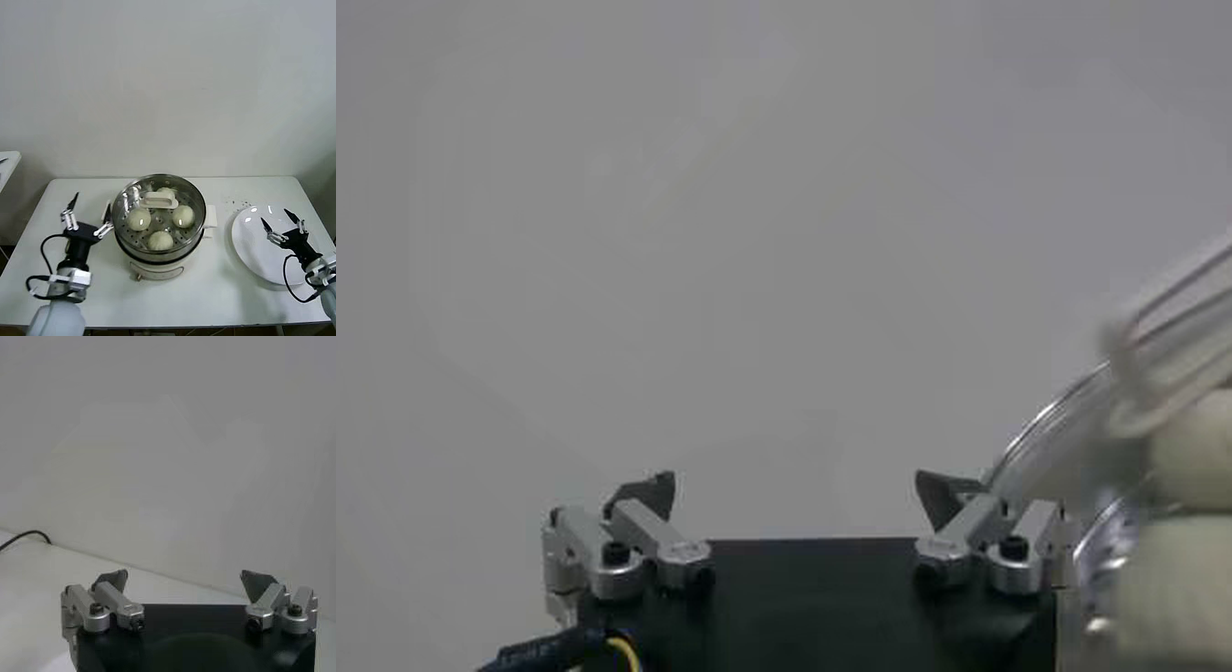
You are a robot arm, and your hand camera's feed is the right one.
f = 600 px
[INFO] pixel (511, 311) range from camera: 60 cm
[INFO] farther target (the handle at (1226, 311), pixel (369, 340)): pixel (369, 340)
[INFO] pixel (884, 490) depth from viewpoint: 59 cm
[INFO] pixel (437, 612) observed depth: 60 cm
